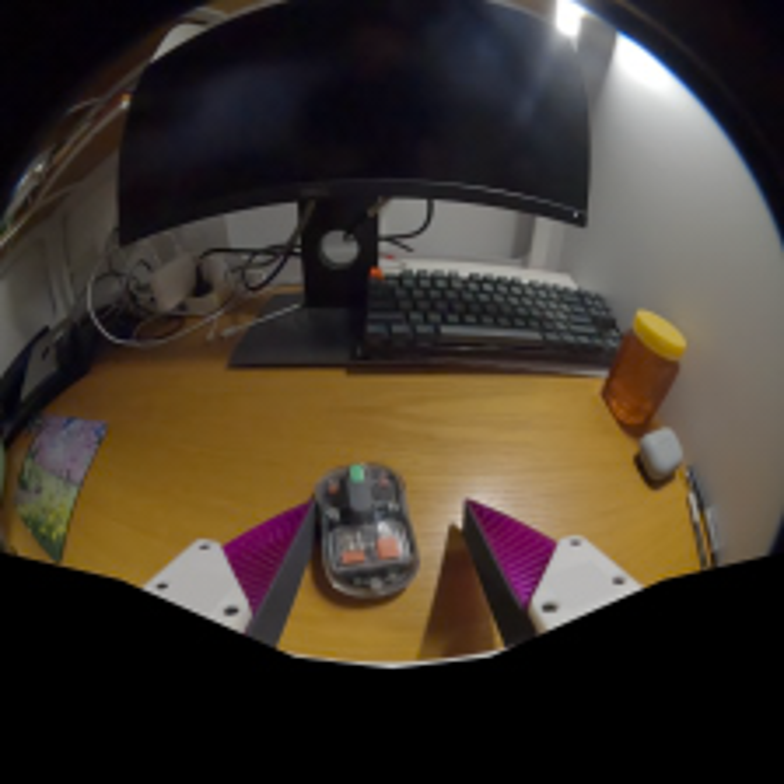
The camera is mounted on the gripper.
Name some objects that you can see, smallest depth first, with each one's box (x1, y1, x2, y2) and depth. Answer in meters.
1. black keyboard: [364, 270, 620, 371]; 0.309 m
2. white power adapter: [150, 256, 196, 312]; 0.389 m

